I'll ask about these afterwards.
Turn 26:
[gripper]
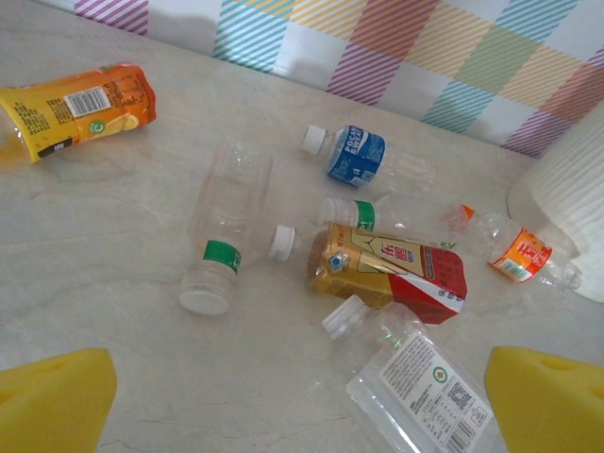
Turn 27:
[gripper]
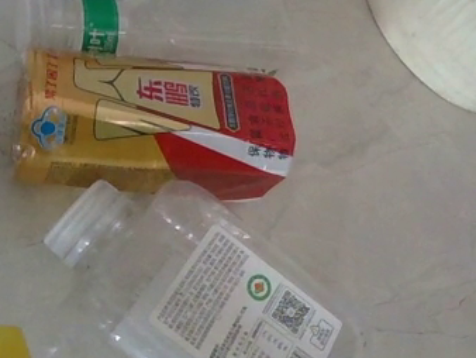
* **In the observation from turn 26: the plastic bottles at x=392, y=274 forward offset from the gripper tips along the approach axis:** 20 cm.
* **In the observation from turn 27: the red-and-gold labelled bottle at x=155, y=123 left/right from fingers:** Left 7 cm.
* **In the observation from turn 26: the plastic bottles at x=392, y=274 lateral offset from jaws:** Right 8 cm.
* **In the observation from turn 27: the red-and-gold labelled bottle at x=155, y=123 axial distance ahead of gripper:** 17 cm.
